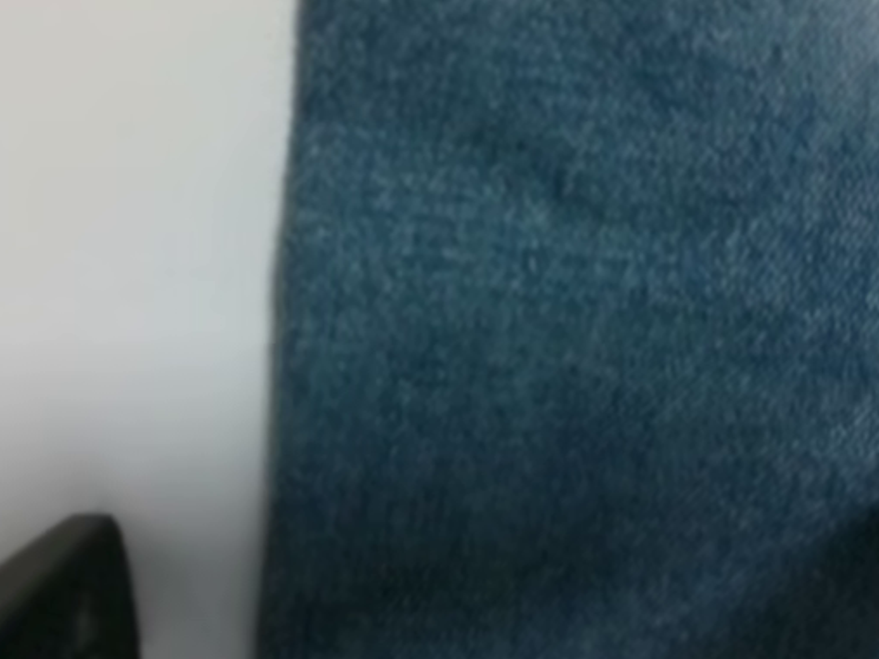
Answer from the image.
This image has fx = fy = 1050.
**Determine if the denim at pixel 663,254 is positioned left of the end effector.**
No.

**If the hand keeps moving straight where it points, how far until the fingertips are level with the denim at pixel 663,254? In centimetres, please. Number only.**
1.4

